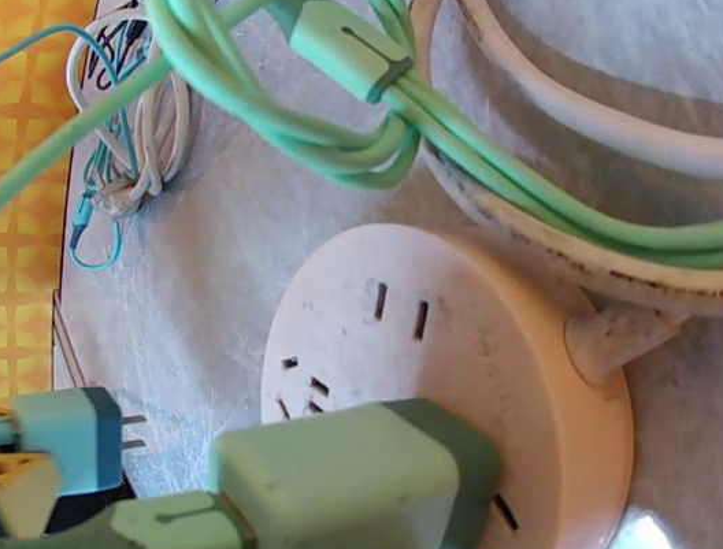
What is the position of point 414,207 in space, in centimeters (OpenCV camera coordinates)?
(1.4, -1.8, 15.4)

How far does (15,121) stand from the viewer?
1.728 feet

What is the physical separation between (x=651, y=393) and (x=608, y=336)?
0.02 metres

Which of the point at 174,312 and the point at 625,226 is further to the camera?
the point at 174,312

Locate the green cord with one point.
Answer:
[207, 66]

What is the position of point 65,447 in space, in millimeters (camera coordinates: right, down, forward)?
(-122, 71, 208)

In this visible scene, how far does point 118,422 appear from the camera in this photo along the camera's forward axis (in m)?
0.23

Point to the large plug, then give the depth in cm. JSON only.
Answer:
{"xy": [345, 511], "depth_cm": 7.6}

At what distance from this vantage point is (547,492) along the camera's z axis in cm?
9.0

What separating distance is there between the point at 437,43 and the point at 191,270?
0.18 meters

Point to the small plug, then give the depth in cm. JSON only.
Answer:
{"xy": [71, 438], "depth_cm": 21.0}

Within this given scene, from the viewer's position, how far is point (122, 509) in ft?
0.25

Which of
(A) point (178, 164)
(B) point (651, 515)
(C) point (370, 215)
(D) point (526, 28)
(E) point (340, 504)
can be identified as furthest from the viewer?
(A) point (178, 164)

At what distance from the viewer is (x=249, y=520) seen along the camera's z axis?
0.253ft

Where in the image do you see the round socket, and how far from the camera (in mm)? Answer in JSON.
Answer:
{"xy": [370, 348], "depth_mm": 125}

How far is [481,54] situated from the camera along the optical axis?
0.437 ft

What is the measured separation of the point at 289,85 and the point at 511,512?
0.16 meters

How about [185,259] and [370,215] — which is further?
[185,259]

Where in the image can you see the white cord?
[630, 129]

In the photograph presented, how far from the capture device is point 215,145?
0.828 ft

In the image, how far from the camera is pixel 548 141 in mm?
120
